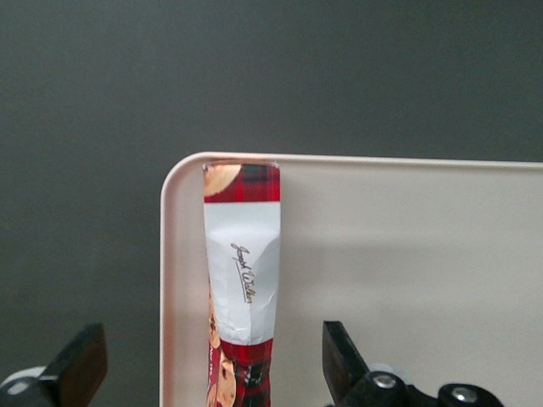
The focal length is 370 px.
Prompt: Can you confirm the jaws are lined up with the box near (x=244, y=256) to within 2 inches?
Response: Yes.

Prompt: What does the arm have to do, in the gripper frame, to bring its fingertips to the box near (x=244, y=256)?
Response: Right by 0.6 inches / up by 0.8 inches / forward by 1.2 inches.

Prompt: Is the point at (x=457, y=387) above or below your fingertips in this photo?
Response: Below.

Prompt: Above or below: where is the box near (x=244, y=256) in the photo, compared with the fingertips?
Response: Above.

